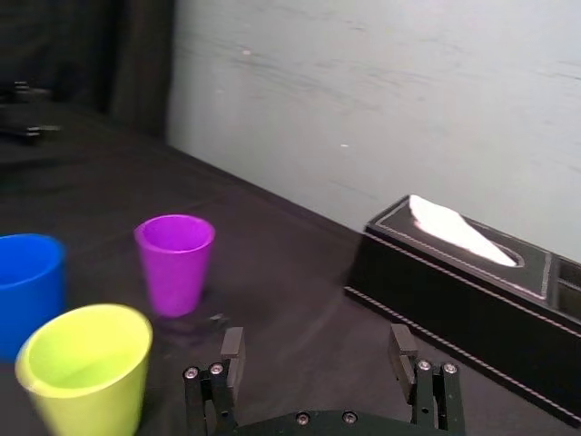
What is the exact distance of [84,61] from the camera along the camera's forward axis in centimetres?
83.4

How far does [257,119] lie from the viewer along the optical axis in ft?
3.023

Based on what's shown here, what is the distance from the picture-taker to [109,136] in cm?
71.6

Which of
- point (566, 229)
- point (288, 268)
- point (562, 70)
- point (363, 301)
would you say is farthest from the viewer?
point (566, 229)

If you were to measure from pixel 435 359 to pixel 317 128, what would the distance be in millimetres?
601

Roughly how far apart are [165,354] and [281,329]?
0.109 metres

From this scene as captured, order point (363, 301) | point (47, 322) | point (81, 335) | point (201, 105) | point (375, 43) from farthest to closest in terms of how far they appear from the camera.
point (201, 105) → point (375, 43) → point (363, 301) → point (47, 322) → point (81, 335)

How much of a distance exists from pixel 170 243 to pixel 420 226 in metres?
0.260

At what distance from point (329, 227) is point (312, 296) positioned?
0.548 ft

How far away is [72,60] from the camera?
0.814m

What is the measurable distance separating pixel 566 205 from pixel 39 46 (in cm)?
107.8

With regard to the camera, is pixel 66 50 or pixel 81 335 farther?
pixel 66 50

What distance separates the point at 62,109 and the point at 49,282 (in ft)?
2.395

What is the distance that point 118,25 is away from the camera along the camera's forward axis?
2.805ft

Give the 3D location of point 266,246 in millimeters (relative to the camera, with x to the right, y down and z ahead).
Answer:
(-36, 30, 473)

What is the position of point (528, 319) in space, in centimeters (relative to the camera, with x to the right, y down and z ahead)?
(20.0, 8.1, 30.2)

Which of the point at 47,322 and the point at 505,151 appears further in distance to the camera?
the point at 505,151

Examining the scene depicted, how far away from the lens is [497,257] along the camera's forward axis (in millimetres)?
349

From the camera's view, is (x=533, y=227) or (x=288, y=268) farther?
(x=533, y=227)

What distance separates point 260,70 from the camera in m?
0.872

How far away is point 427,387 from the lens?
0.144 metres

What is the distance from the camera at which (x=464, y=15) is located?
60.0 cm

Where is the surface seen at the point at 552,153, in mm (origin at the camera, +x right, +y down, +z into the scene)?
(428, -116, 587)
